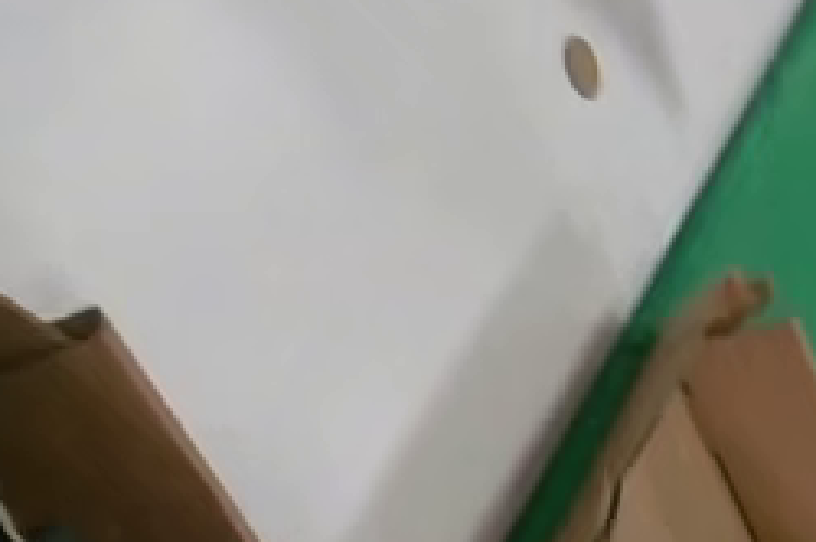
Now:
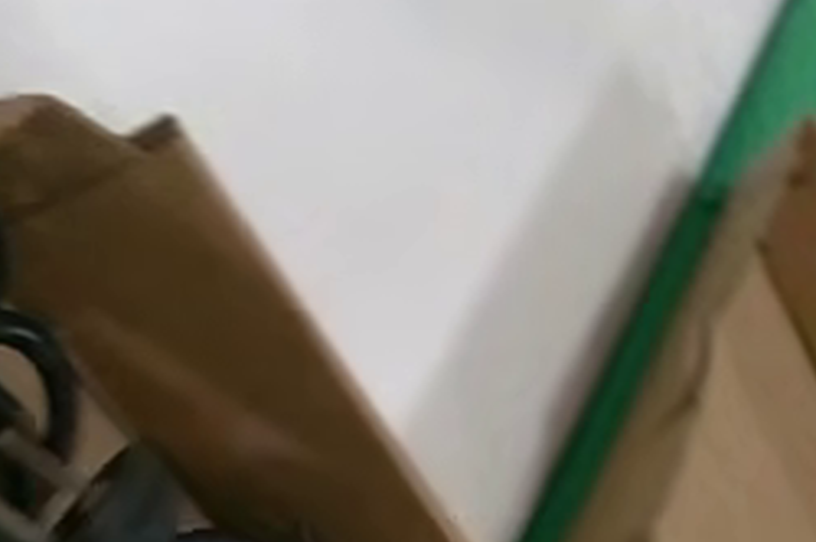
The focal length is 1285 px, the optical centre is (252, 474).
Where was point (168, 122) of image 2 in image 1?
[94, 313]
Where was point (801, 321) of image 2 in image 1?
[722, 460]
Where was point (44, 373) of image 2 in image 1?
out of view
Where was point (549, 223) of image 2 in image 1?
[478, 368]
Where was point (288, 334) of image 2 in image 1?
[200, 505]
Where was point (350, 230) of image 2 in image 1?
[281, 379]
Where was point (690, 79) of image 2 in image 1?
[624, 228]
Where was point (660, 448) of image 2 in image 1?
out of view
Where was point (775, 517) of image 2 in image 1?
out of view
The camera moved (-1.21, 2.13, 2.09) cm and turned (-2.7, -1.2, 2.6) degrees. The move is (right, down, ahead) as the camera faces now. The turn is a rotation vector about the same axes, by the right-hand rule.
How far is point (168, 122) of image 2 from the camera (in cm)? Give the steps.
In image 1: (94, 313)
Lens distortion: small
Corrected for the turn = (94, 313) rotated by (2.7, 1.2, -2.6) degrees = (112, 258)
Shift in y = 258 - 122 = 136 px
Pixels from centre = 258 - 474 = -216 px
Depth = (focal length × move down - pixels from centre × move ahead) / shift = (1285 × 2.13 - (-216) × 2.09) / 136 = (2737.05 - (-451.44)) / 136 = 3188.49 / 136 = 23.4 cm
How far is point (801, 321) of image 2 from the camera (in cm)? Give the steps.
In image 1: (722, 460)
Lens distortion: small
Corrected for the turn = (722, 460) rotated by (2.7, 1.2, -2.6) degrees = (751, 377)
Shift in y = 377 - 321 = 56 px
Pixels from centre = 377 - 474 = -97 px
Depth = (focal length × move down - pixels from centre × move ahead) / shift = (1285 × 2.13 - (-97) × 2.09) / 56 = (2737.05 - (-202.73)) / 56 = 2939.78 / 56 = 52.5 cm
